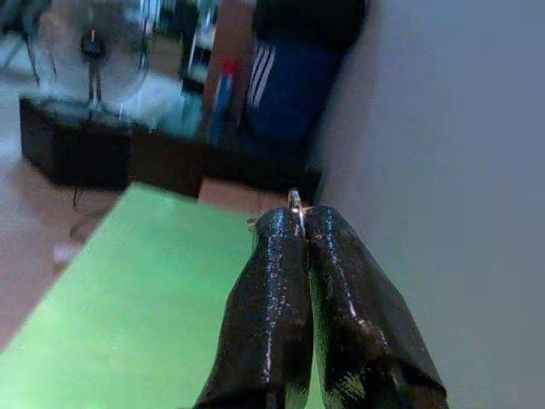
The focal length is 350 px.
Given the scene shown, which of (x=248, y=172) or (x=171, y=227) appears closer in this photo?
(x=171, y=227)

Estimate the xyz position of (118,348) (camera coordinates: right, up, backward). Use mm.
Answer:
(-147, -137, -326)

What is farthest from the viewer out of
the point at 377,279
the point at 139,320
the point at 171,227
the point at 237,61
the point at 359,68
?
the point at 237,61

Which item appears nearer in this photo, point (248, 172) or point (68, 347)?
point (68, 347)

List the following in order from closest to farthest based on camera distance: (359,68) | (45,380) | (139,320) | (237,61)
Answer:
1. (45,380)
2. (139,320)
3. (359,68)
4. (237,61)

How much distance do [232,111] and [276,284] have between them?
46.23 inches

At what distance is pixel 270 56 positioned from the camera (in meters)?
1.003

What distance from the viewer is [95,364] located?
30.7 centimetres

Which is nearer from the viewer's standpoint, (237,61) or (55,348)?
(55,348)

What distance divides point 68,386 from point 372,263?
0.317 m

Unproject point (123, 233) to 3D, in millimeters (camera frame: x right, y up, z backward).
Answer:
(-205, -41, -472)

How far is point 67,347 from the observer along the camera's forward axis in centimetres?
31.3

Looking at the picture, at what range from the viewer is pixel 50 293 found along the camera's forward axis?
355mm

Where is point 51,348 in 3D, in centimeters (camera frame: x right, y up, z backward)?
(-19.8, -13.0, -30.7)

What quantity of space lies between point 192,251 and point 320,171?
526 mm

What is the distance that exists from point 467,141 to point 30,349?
52.4 cm

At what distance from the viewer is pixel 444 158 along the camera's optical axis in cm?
47.5

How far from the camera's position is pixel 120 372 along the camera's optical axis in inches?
12.05

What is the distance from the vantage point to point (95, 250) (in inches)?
16.81

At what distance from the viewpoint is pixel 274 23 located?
0.967 m

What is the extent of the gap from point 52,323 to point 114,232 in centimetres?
15.8

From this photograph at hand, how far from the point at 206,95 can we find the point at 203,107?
0.066 meters

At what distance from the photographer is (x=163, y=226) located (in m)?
0.512
